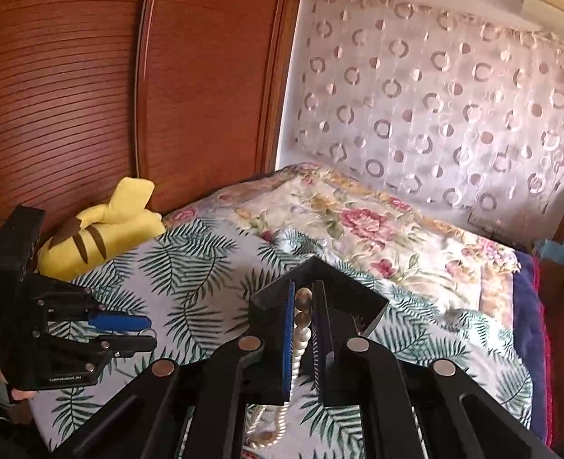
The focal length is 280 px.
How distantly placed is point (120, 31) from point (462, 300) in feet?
4.734

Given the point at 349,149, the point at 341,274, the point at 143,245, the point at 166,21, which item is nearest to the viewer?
the point at 341,274

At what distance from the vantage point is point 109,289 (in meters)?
0.364

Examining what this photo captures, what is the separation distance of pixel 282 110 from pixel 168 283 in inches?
85.59

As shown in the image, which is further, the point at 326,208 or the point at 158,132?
the point at 326,208

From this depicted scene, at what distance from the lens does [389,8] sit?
4.747ft

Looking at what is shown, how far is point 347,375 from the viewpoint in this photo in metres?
0.072

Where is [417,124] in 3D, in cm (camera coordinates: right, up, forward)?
(97.0, 75.5, 173.0)

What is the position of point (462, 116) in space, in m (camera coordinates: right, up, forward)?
(1.235, 0.777, 1.512)

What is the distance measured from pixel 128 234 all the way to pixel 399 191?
1918 millimetres

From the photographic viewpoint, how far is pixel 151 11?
605mm

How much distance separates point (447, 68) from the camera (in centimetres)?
142.5

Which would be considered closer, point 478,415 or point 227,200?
point 478,415

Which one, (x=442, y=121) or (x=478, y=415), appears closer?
(x=478, y=415)

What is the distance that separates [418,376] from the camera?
0.068m

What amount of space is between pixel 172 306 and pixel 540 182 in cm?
219.8

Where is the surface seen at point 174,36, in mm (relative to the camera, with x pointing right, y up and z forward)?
(-387, 659, 741)

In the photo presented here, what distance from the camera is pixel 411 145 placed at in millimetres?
1819

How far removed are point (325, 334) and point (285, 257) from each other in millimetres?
395

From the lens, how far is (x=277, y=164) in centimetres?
255.8

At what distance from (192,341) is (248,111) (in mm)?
1170

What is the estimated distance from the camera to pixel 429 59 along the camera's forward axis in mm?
1472

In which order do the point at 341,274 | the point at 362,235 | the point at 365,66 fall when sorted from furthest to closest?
1. the point at 365,66
2. the point at 362,235
3. the point at 341,274
